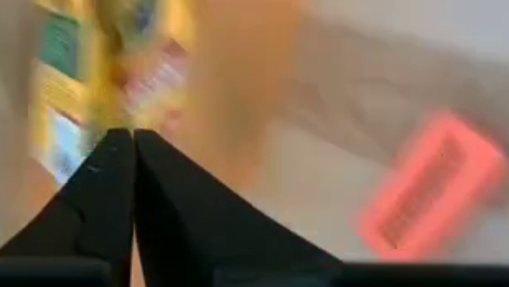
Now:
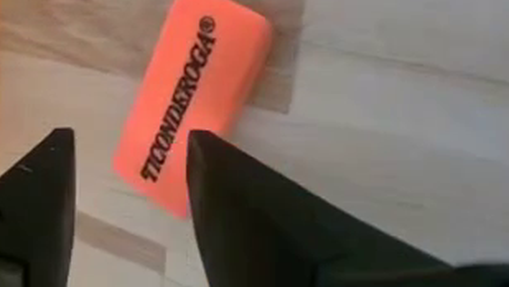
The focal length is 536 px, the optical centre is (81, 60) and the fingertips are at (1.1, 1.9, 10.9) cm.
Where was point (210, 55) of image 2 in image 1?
[449, 165]
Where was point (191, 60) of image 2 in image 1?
[431, 165]
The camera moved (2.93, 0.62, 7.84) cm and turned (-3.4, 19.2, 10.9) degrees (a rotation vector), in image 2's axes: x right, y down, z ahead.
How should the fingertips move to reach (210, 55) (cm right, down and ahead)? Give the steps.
In image 1: (449, 165)
Lens distortion: small, but the parallax is too slight for a reliable depth
Depth by eye ≈ 11.4 cm
Right of the camera = (x − centre x) × depth / focal length = (210 − 81) × 11.4 / 536 = 2.7 cm
Down from the camera = (y − centre y) × depth / focal length = (55 − 60) × 11.4 / 536 = -0.1 cm
From the fingertips = (right, down, depth) − fingertips = (2.7, -0.1, 11.4) − (1.1, 1.9, 10.9) = (1.6, -2.0, 0.5) cm
Between the fingers? maybe
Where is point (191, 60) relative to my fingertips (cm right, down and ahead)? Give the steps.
In image 1: (431, 165)
Lens distortion: small, but the parallax is too slight for a reliable depth
Depth by eye ≈ 11.7 cm
Right of the camera = (x − centre x) × depth / focal length = (191 − 81) × 11.7 / 536 = 2.4 cm
Down from the camera = (y − centre y) × depth / focal length = (60 − 60) × 11.7 / 536 = 0.0 cm
From the fingertips = (right, down, depth) − fingertips = (2.4, 0.0, 11.7) − (1.1, 1.9, 10.9) = (1.3, -1.9, 0.8) cm
Between the fingers? maybe
